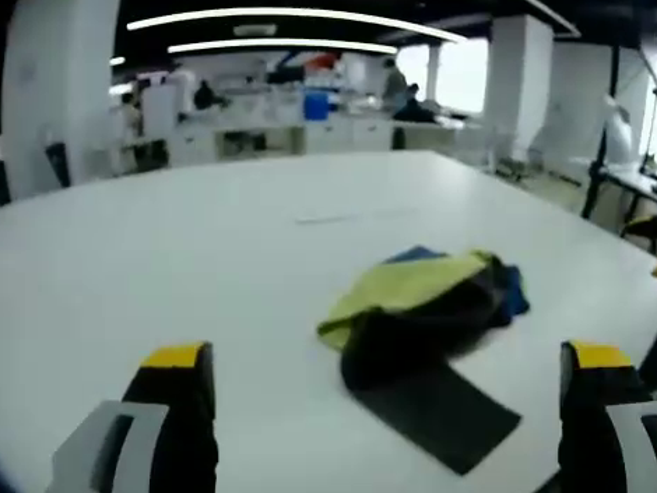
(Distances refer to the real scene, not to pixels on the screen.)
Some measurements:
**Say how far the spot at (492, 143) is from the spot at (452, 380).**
276 cm or so.

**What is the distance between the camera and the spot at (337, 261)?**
Somewhere near 47 cm.

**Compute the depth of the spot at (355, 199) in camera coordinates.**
71 cm or so.

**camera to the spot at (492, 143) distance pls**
It's 237 cm away.

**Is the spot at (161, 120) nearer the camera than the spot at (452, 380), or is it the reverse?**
I'd say the spot at (452, 380).

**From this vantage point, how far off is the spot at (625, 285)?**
That's 34 cm.

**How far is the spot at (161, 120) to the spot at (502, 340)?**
It's about 249 cm.

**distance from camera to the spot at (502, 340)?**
Estimated at 30 cm.

